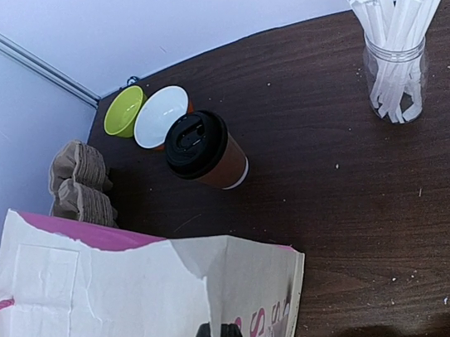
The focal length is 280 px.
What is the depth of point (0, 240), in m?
0.513
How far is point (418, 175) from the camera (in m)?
0.266
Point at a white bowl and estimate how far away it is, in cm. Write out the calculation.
Pixel: (167, 104)
Endpoints: (138, 144), (180, 88)
Apparent size = sqrt((180 - 138)**2 + (144 - 88)**2) = 70 px
Physical size ~ 11.7 cm
Depth = focal length * physical size / apparent size = 280 * 11.7 / 70 = 46.8 cm
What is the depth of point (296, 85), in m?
0.394
